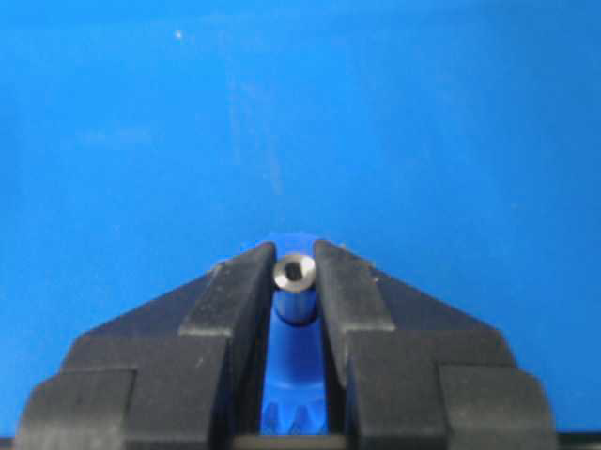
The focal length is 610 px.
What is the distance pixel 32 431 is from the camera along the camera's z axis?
69 millimetres

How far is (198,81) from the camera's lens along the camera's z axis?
270 millimetres

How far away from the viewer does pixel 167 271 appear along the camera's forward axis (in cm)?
22.6

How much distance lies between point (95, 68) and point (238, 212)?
97 mm

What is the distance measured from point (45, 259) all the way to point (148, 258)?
0.123ft

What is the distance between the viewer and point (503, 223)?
24.6 cm

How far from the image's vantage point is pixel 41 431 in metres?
0.069

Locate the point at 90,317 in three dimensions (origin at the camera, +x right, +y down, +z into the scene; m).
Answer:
(-0.073, 0.030, 0.215)

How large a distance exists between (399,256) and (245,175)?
0.229 feet

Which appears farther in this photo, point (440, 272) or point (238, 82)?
point (238, 82)

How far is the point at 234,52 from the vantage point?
279 mm

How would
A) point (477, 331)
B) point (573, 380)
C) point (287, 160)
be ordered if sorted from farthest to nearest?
1. point (287, 160)
2. point (573, 380)
3. point (477, 331)

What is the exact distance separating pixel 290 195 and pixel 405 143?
0.056 meters

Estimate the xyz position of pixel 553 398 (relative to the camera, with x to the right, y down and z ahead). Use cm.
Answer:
(9.0, 5.8, 21.3)

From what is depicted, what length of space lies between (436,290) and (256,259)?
0.374ft

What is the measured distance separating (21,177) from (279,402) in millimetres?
140

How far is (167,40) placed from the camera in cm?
28.1

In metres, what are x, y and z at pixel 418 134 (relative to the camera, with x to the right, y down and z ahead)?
(0.053, -0.043, 0.264)

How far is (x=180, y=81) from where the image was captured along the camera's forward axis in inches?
10.61

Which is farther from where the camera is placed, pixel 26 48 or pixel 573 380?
pixel 26 48

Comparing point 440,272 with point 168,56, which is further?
point 168,56

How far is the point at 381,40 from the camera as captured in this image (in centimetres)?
29.0

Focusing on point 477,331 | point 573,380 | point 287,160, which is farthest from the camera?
point 287,160
